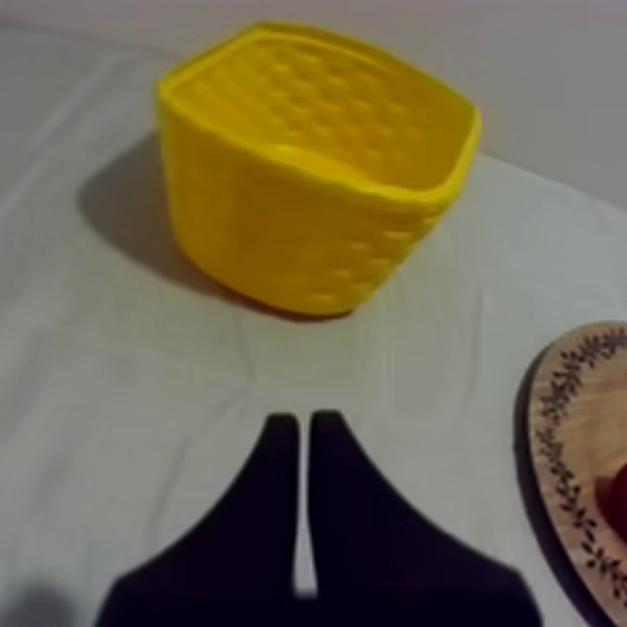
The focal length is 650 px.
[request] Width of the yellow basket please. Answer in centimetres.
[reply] about 17.6 cm
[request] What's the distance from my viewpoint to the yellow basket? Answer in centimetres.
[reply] about 54.9 cm
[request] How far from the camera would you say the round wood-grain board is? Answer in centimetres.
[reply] about 45.0 cm
